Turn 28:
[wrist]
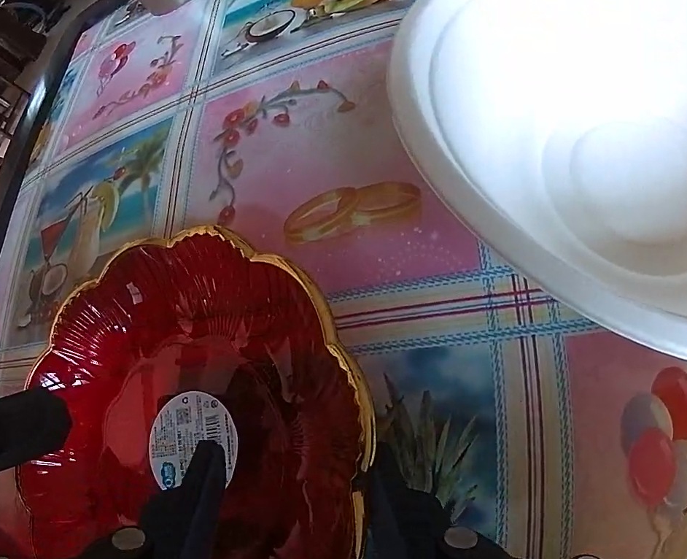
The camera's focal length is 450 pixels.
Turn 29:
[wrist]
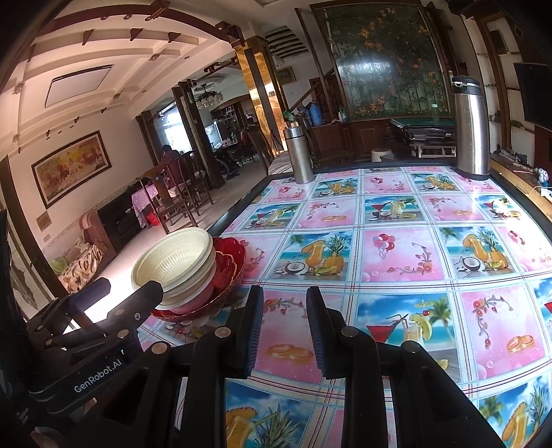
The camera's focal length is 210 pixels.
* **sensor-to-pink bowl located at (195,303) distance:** 0.27 m
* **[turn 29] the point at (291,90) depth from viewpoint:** 5.11 m
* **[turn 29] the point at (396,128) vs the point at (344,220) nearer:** The point at (344,220)
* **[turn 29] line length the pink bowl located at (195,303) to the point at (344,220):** 0.32 m
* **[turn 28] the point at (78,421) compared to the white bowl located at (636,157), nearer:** The white bowl located at (636,157)
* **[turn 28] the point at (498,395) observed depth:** 0.12 m
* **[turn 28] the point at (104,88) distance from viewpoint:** 0.29 m
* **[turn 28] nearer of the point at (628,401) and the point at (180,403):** The point at (628,401)
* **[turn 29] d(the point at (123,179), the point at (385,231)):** 5.31 m
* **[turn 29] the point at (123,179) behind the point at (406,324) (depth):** 3.57 m
